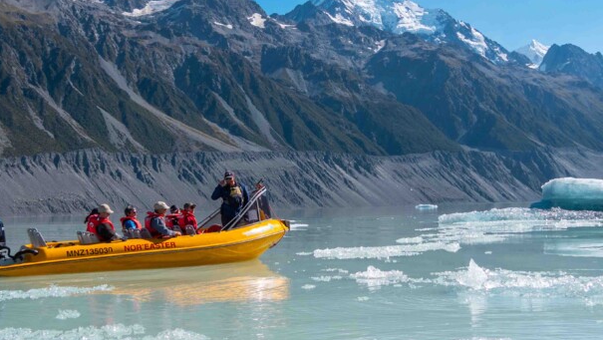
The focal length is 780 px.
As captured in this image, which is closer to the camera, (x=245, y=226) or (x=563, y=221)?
(x=245, y=226)

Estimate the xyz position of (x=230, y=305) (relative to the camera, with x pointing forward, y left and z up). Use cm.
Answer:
(1322, 119, -228)

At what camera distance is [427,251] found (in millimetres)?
24612

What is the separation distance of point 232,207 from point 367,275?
17.6ft

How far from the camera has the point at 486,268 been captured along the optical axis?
1849 centimetres

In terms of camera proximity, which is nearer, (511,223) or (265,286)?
(265,286)

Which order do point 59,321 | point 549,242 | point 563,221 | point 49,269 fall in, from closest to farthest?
point 59,321 → point 49,269 → point 549,242 → point 563,221

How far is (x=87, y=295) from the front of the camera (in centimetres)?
1498

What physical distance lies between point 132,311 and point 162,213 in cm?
703

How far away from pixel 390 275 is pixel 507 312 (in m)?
5.63

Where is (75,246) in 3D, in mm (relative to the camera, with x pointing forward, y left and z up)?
(18344, 5254, -1785)

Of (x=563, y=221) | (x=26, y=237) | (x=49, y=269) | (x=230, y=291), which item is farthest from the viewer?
(x=563, y=221)

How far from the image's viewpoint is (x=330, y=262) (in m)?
21.3

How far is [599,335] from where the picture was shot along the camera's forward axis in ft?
32.2

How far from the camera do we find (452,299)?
1332 centimetres

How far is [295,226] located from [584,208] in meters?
22.9

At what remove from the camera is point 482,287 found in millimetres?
14692

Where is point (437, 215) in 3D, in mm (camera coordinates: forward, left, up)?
(68088, -11846, -4012)

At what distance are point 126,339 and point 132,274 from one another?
8721 mm

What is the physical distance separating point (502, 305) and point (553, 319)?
1.46 m

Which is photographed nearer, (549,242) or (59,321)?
(59,321)

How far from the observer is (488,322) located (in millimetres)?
10954

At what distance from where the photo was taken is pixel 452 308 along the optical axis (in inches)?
486
